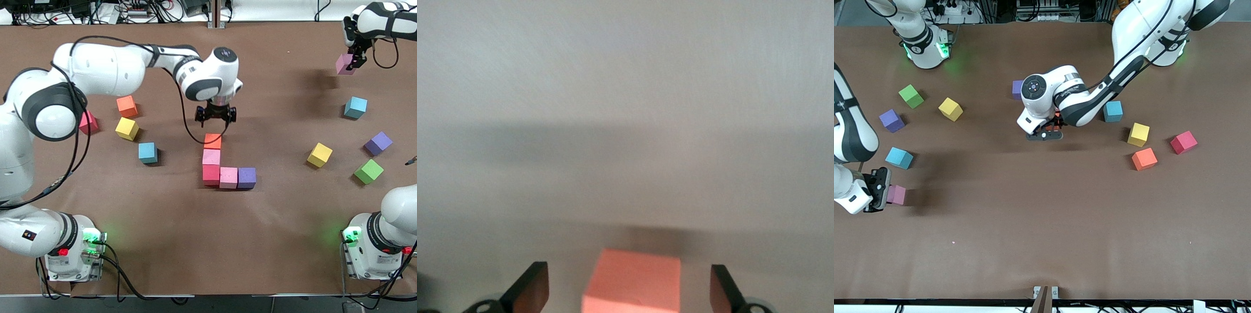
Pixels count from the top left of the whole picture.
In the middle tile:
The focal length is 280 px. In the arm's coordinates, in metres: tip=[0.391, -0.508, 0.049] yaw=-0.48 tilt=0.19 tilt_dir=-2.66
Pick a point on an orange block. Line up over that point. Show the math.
Orange block: at (631, 299)
Spot straight below the gripper: (641, 236)
Gap right in the image ≈ -0.001 m
Gap up in the image ≈ -0.018 m
Image right, in the arm's axes = (cos(yaw), sin(yaw)) = (cos(-0.48), sin(-0.48)) = (0.887, -0.462)
Image up, in the arm's axes = (-sin(yaw), cos(yaw)) = (0.462, 0.887)
Move = gap right × image right + gap up × image up = -0.001 × (0.887, -0.462) + (-0.018) × (0.462, 0.887) = (-0.009, -0.016) m
New position = tip + move = (0.391, -0.508) + (-0.009, -0.016) = (0.382, -0.524) m
Length of the move = √((-0.009)² + (-0.016)²) = 0.018 m
Lined up before the move (within 0.02 m)? 0.018 < 0.02, so yes
